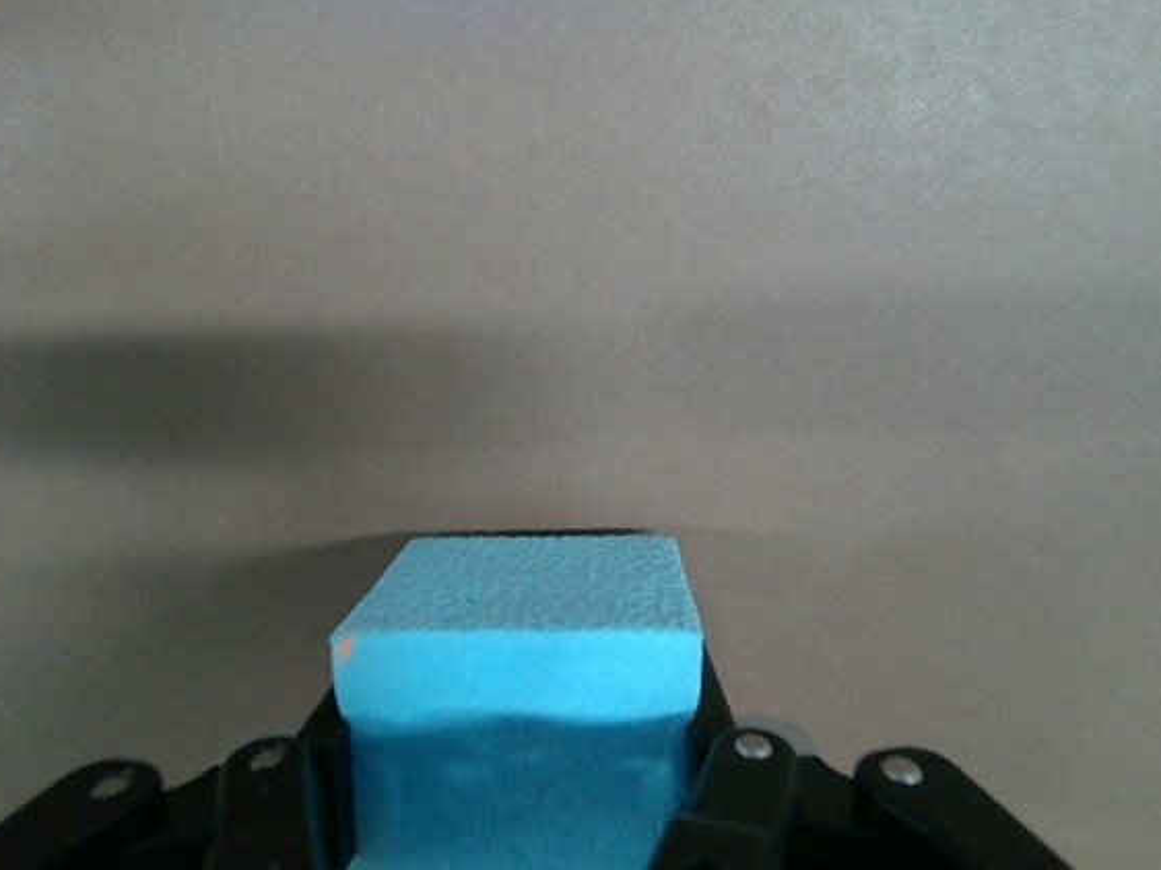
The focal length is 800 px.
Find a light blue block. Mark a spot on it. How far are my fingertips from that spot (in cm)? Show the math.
Where the fingertips would meet: at (534, 669), depth ≈ 16.4 cm
Light blue block: at (520, 673), depth ≈ 11.8 cm
Forward = object depth - fingertip depth = 11.8 - 16.4 = -4.6 cm
Right of the fingertips ≈ 0.1 cm
Down from the fingertips ≈ -1.6 cm
Straight-line distance = √(forward² + right² + down²) = √((-4.6)² + 0.1² + (-1.6)²) = 4.9 cm
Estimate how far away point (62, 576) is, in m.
0.191
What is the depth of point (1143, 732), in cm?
19.8
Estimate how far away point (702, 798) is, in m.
0.100
